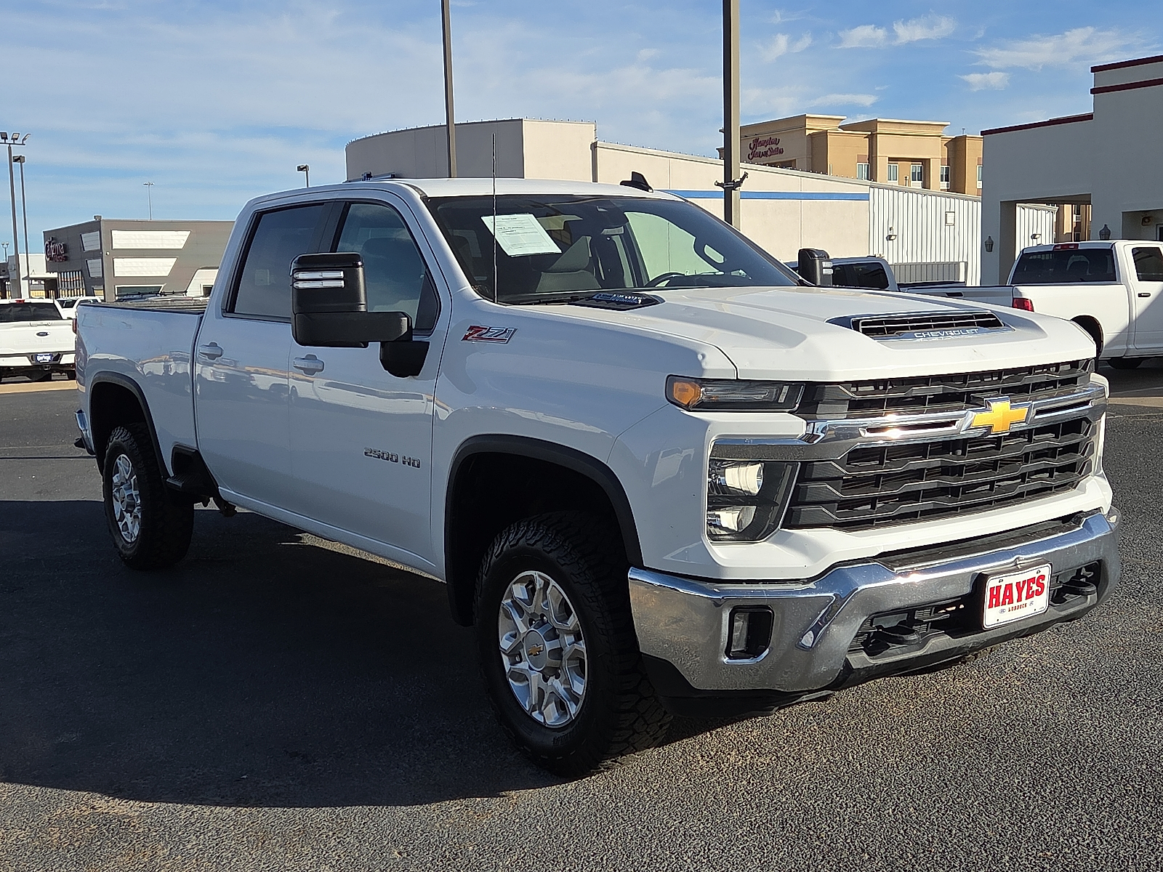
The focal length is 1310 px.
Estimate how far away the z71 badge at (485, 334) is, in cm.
406.8
